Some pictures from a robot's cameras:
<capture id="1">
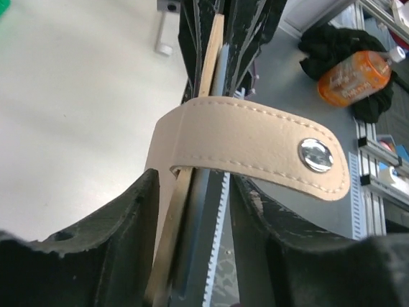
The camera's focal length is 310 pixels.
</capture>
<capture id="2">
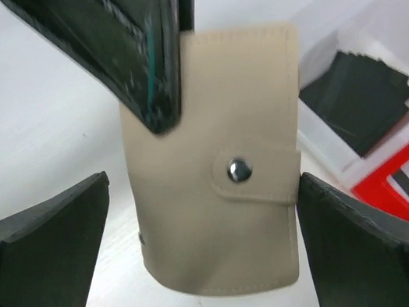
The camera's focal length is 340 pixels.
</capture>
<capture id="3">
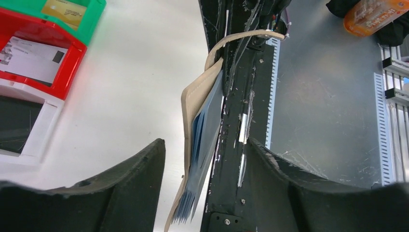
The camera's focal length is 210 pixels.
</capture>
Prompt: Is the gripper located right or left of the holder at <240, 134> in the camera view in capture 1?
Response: left

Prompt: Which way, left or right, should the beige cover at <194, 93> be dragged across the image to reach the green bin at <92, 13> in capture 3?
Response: left

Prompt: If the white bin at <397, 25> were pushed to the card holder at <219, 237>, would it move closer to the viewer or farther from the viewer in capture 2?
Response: closer

